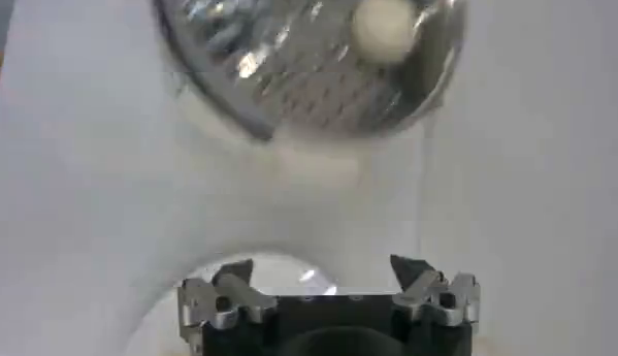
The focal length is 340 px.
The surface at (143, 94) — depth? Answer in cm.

roughly 42.0 centimetres

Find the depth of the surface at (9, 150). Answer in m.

roughly 0.362 metres

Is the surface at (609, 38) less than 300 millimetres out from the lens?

nope

